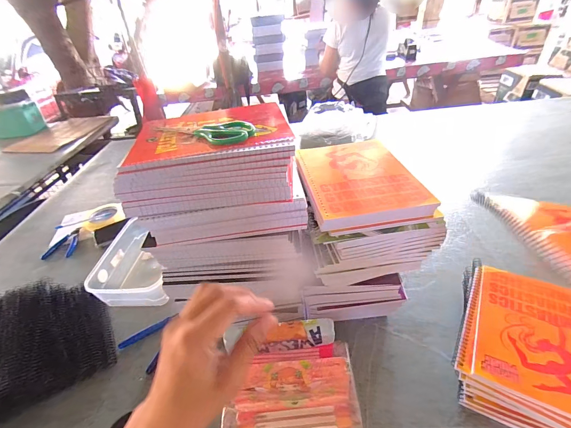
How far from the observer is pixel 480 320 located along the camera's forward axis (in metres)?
0.42

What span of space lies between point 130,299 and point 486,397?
656 millimetres

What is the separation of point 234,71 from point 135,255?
172.7 cm

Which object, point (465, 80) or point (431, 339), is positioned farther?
point (465, 80)

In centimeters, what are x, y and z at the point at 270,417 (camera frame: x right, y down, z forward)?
(-2.0, 27.4, 40.8)

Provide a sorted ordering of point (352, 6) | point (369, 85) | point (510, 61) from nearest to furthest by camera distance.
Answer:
point (352, 6) < point (369, 85) < point (510, 61)

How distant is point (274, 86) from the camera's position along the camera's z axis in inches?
86.37

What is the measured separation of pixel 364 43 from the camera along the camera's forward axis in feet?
5.68

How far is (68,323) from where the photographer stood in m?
0.58

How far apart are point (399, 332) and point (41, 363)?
0.62 meters

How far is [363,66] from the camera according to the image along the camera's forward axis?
5.793 feet

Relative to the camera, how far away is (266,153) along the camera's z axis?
13.26 inches

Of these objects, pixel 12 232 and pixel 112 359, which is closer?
pixel 112 359

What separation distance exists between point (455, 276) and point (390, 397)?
274mm

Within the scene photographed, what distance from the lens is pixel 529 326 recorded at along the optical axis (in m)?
0.41

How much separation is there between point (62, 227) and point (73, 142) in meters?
1.42

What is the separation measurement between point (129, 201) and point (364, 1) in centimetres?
182.8

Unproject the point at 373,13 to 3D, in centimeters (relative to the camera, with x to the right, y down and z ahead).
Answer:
(48.5, -110.7, 165.4)

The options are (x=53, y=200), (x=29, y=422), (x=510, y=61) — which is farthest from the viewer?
(x=510, y=61)

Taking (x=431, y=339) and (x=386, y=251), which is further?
(x=431, y=339)

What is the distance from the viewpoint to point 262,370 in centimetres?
36.2

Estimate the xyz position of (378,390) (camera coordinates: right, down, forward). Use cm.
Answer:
(13.5, 25.7, 44.0)

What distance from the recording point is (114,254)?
66.4cm
